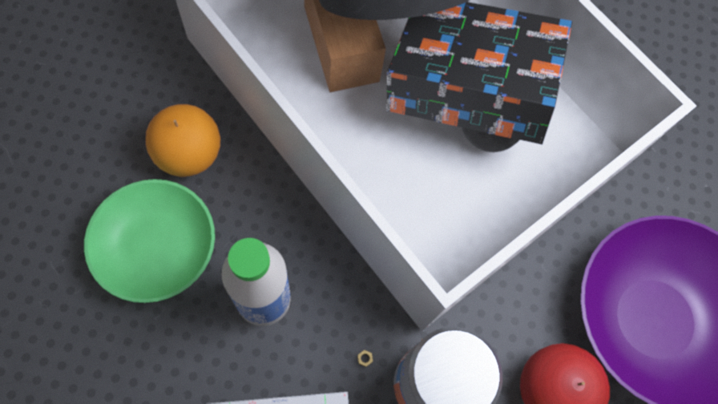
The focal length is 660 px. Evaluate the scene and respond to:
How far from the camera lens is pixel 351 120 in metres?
0.70

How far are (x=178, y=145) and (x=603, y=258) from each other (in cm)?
41.7

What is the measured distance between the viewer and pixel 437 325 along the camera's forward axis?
63.6 centimetres

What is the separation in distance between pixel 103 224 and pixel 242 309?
0.18 metres

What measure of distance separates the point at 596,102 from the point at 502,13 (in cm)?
14.8

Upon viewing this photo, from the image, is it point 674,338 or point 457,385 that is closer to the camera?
point 457,385

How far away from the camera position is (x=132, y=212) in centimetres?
64.5

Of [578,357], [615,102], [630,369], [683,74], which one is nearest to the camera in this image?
[578,357]

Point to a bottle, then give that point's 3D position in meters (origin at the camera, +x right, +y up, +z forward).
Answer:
[256,281], at (-0.077, -0.060, 0.503)

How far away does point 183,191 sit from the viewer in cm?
63.9

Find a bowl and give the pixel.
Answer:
[149,240]

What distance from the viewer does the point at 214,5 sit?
0.69m

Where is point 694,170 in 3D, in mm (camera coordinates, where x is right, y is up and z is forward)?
(359, 34, 710)

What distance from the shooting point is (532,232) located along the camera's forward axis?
54.6 centimetres

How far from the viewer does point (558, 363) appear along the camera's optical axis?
567mm

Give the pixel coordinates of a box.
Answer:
(480, 70)

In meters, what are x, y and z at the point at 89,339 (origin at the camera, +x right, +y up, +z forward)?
(-0.248, -0.126, 0.611)

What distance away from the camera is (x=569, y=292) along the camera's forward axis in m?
0.66

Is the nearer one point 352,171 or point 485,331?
point 485,331

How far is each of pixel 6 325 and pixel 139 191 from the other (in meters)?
0.17
